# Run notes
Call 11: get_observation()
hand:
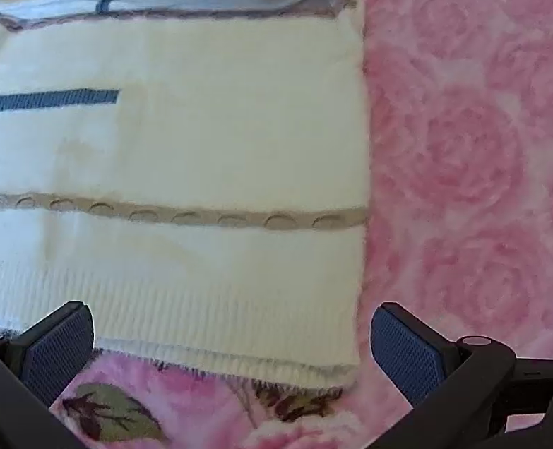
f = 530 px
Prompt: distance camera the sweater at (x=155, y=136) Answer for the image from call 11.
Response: Approx. 43.3 cm

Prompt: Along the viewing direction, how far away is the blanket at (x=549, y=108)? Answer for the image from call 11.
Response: Approx. 44.3 cm

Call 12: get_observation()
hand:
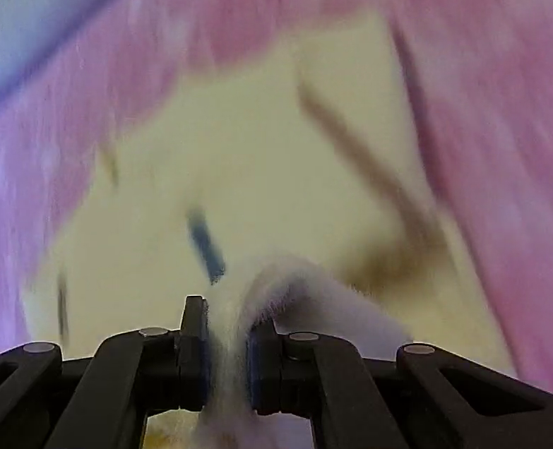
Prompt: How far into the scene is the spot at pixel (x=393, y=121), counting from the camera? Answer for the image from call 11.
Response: Approx. 44.5 cm

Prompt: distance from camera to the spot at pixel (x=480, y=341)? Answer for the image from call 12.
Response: Approx. 26.7 cm

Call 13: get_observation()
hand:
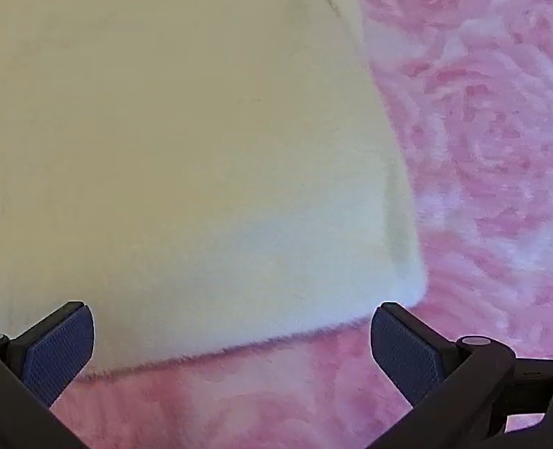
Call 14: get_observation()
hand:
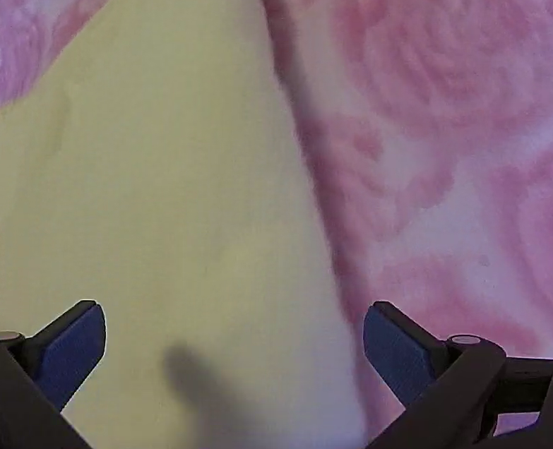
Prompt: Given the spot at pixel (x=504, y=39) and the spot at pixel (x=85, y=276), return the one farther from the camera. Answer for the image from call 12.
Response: The spot at pixel (x=85, y=276)

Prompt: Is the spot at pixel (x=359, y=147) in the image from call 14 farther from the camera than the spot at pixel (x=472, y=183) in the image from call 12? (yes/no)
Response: No

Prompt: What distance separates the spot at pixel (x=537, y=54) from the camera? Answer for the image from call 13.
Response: Approx. 33.6 cm

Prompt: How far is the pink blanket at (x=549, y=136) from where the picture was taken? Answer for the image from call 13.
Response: Approx. 32.1 cm

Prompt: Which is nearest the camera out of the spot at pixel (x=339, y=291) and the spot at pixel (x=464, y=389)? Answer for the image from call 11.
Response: The spot at pixel (x=464, y=389)

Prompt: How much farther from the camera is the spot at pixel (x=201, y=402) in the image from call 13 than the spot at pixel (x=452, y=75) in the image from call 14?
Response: 4.6 cm

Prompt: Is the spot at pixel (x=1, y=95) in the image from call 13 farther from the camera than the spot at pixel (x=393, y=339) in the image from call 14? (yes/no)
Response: Yes

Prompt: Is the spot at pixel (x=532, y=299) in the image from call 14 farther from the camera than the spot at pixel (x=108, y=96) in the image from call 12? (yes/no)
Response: No

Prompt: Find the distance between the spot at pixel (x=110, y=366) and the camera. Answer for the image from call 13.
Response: Approx. 26.2 cm

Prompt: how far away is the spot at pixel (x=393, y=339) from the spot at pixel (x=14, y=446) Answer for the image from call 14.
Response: Approx. 8.6 cm

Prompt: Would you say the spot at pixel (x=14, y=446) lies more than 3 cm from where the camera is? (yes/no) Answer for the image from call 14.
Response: Yes

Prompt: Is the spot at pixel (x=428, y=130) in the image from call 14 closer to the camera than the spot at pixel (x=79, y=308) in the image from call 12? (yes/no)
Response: Yes

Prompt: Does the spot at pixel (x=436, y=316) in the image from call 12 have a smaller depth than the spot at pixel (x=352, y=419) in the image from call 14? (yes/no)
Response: No

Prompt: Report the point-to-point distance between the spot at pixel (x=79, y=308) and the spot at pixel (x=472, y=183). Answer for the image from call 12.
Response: Approx. 39.1 cm

